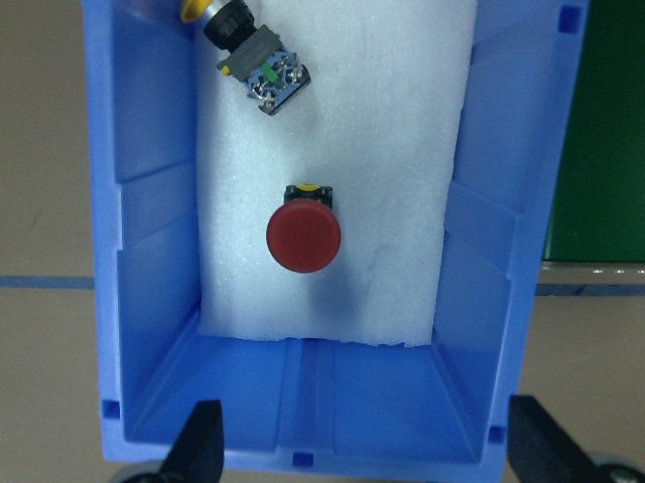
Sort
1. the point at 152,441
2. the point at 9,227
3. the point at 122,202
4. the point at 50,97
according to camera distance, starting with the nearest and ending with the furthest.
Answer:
1. the point at 122,202
2. the point at 152,441
3. the point at 50,97
4. the point at 9,227

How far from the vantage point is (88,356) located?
15.29 inches

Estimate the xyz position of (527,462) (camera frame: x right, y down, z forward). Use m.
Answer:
(0.053, 0.060, 0.128)

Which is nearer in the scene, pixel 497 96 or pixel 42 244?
pixel 497 96

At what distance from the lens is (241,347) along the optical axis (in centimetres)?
34.0

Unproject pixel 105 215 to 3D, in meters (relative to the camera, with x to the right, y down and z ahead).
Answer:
(-0.105, -0.012, 0.218)

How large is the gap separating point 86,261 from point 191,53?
0.18 metres

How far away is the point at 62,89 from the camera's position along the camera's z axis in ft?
1.06

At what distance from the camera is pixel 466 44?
29.3 centimetres

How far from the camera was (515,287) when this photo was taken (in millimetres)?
224

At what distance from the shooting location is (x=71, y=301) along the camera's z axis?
0.37 meters

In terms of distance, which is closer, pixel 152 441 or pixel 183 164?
pixel 152 441

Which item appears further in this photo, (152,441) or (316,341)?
(316,341)

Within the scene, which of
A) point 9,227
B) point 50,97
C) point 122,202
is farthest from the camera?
point 9,227

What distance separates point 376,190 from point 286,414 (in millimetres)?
154

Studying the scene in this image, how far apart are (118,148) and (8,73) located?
0.18 meters

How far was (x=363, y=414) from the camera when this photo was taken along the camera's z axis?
278 mm

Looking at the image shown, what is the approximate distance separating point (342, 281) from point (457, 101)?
145 millimetres

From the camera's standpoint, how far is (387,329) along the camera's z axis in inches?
13.75

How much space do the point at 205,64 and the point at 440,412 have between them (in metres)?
0.26

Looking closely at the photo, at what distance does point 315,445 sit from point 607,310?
0.885 ft

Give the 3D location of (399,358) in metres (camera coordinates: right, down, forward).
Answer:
(0.050, 0.084, 0.341)

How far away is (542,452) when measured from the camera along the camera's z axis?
11.9cm
